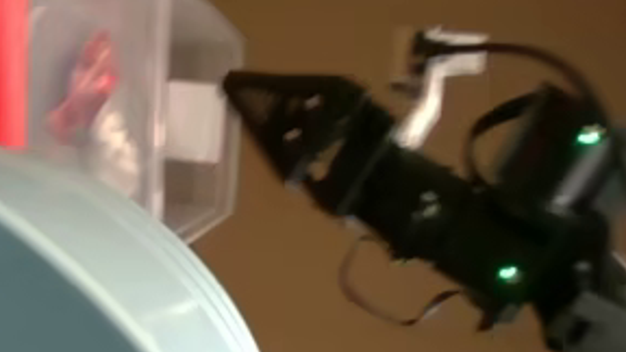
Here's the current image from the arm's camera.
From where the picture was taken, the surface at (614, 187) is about 0.385 m away.
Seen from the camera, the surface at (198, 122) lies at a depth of 0.735 m.
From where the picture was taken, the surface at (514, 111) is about 0.421 m away.
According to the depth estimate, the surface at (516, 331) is 0.995 m from the camera.
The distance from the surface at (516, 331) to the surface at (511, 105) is 0.654 m.
